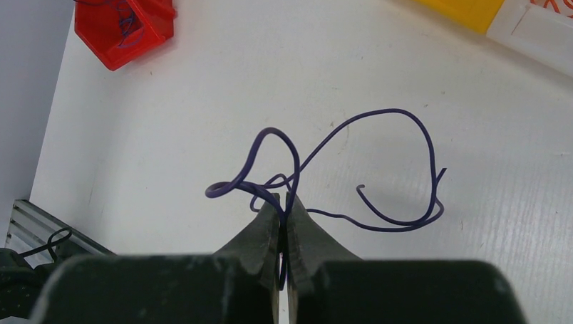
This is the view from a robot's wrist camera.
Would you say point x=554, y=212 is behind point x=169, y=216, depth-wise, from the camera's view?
nope
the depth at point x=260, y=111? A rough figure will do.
around 35 cm
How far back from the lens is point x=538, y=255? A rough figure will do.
around 22 cm
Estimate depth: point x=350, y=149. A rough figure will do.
around 29 cm
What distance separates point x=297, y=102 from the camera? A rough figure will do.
around 33 cm
